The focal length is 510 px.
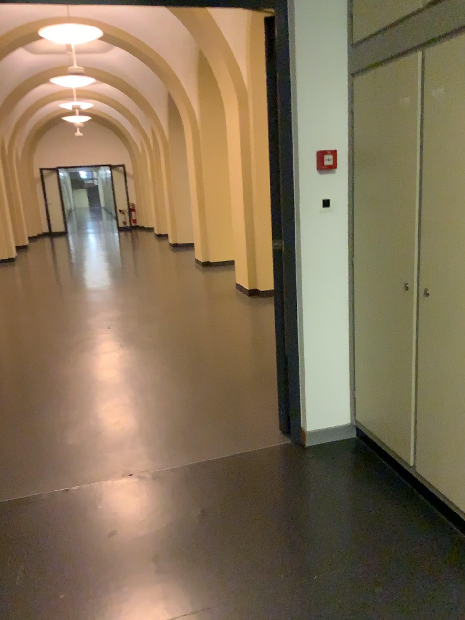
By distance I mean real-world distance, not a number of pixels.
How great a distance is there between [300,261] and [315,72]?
884 millimetres

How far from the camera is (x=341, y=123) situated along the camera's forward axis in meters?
2.46

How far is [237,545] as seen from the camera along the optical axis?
2041 millimetres

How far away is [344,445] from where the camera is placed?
2.80m

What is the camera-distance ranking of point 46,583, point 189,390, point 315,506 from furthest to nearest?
point 189,390 → point 315,506 → point 46,583

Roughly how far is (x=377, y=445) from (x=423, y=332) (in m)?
0.78

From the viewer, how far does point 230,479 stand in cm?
250

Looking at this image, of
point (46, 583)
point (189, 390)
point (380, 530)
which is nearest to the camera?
point (46, 583)

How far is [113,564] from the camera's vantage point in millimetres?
1977

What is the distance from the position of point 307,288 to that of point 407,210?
0.69m

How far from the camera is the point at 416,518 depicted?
2141mm

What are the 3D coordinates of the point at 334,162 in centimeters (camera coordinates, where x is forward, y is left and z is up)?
(248, -50, 68)

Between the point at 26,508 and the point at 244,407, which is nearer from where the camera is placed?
the point at 26,508

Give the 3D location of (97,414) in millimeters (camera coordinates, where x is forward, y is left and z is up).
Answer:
(3346, 879, -725)

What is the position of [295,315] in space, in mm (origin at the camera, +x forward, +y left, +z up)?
(2576, -322, -59)

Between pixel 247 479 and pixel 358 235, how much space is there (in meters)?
1.31

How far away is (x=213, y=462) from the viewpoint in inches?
105

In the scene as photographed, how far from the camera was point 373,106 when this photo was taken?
222 cm

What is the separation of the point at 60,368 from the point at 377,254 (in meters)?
2.92

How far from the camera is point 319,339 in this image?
2.67 m

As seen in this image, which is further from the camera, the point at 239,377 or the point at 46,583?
the point at 239,377

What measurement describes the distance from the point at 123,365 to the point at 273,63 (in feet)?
8.67

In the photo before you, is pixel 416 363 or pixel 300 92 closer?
pixel 416 363
